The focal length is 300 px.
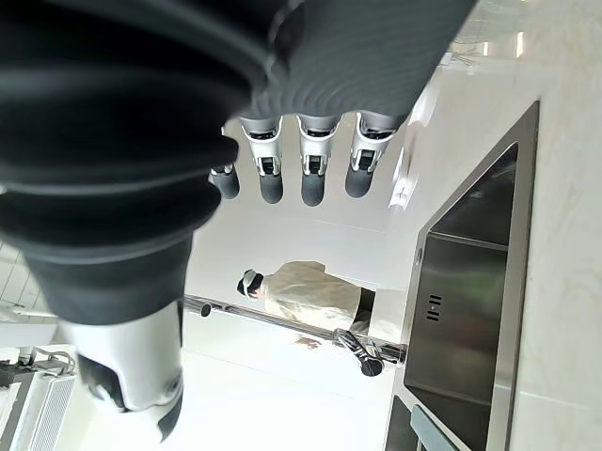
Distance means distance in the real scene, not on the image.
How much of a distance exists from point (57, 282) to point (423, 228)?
0.576 meters

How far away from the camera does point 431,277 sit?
0.508 metres

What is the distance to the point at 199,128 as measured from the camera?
0.052m

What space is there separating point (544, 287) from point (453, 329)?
0.327m

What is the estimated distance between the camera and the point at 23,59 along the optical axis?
1.41 inches

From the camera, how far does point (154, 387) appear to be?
65 mm

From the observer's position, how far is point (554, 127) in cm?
22.1

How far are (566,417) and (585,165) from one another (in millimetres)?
143

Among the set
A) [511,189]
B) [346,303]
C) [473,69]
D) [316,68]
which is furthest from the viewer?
[346,303]

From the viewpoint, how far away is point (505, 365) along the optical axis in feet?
0.712

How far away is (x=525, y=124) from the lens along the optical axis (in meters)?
0.256

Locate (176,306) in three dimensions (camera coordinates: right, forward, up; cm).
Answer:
(-2.3, 6.1, -1.4)

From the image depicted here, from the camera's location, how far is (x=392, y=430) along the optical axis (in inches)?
20.83

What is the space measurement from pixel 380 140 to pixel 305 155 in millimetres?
36

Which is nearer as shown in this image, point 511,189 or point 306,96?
point 306,96

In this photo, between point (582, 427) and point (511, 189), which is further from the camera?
point (511, 189)

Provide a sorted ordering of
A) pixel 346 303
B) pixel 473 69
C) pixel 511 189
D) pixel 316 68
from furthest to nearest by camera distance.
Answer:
pixel 346 303 > pixel 473 69 > pixel 511 189 > pixel 316 68

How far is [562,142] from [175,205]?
10.60 inches

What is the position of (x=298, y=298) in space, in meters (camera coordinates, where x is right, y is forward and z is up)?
(0.067, 1.660, -0.327)

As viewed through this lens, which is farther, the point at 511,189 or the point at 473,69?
the point at 473,69

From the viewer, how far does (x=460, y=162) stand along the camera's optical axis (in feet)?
1.515

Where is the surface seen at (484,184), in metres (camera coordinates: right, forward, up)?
(0.218, 0.328, 0.061)

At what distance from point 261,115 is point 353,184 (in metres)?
0.112
